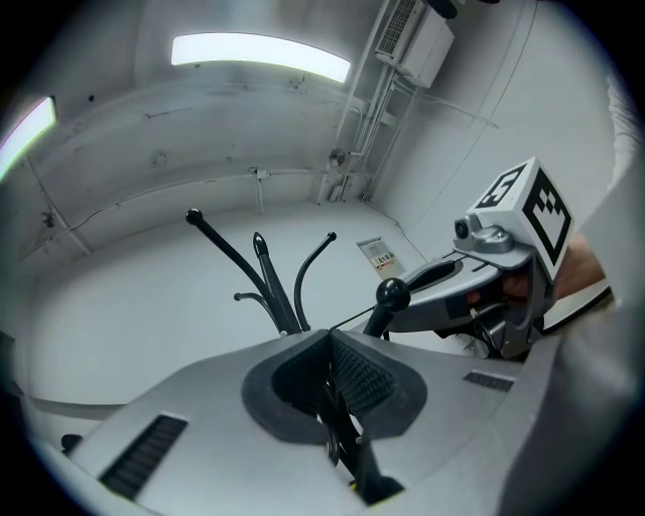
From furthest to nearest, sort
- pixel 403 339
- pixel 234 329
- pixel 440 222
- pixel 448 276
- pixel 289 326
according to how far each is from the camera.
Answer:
1. pixel 440 222
2. pixel 403 339
3. pixel 234 329
4. pixel 289 326
5. pixel 448 276

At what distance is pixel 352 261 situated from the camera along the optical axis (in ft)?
4.985

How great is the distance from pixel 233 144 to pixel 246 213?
0.733 metres

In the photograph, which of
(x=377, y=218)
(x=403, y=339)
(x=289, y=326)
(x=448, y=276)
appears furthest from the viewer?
(x=377, y=218)

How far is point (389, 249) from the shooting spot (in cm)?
184.6

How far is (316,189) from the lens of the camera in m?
1.851

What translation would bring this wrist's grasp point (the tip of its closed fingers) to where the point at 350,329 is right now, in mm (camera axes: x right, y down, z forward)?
(172, 499, 973)

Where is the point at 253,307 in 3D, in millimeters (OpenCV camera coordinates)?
(-527, 374, 1012)

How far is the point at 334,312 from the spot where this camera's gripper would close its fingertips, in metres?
1.111

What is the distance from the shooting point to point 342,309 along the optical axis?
3.877ft

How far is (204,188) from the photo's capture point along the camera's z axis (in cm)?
121.4

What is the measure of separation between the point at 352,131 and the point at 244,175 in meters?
1.384

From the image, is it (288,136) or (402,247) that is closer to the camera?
(288,136)

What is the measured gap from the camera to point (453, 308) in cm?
8.3

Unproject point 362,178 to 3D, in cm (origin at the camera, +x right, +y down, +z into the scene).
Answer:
(53.2, -115.0, 209.2)

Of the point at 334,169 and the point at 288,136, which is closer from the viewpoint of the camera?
the point at 288,136

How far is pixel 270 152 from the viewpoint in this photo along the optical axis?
1.422m

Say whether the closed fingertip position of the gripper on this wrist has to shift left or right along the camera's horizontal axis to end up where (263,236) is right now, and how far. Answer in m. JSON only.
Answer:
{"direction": "left", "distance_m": 0.619}

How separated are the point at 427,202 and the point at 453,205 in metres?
0.330

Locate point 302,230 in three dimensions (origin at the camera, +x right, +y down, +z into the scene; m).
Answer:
(-0.251, -0.278, 1.601)

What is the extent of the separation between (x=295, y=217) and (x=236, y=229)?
660 mm

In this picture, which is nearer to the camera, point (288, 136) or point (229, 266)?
point (229, 266)

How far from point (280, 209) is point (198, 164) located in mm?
1024

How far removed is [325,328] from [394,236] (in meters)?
1.598

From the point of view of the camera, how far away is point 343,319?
3.708ft

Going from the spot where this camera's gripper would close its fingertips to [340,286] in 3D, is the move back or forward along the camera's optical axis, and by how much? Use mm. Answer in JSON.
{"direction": "forward", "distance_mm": 1197}

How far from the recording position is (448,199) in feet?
4.835
